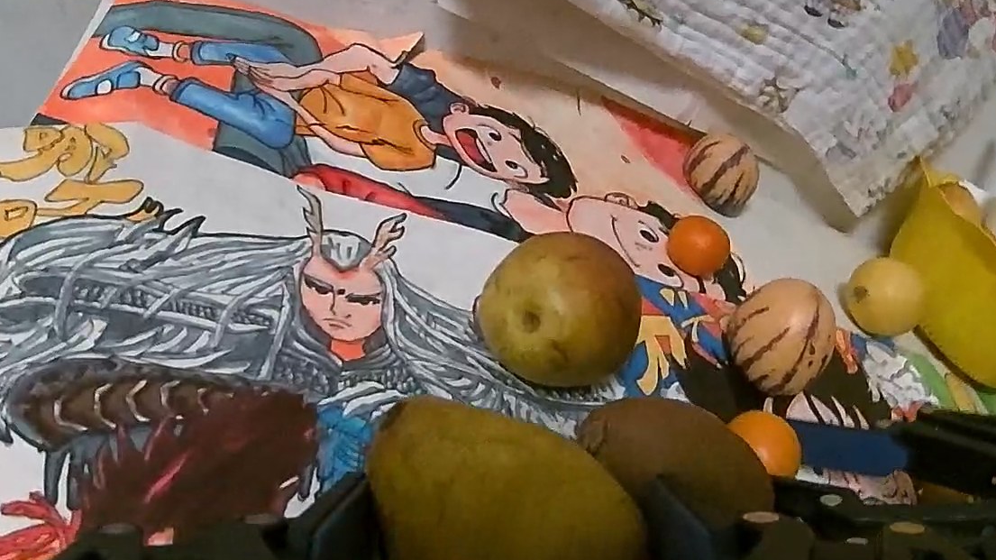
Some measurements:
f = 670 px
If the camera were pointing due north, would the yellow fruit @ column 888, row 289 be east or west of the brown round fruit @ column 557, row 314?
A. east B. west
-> A.
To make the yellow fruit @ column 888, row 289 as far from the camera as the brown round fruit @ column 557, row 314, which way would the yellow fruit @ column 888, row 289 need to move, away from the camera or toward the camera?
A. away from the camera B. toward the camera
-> B.
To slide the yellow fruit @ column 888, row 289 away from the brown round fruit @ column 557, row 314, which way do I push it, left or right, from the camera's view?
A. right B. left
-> A.
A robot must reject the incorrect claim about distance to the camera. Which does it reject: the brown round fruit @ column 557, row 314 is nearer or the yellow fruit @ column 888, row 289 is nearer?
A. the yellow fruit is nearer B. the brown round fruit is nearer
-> A.
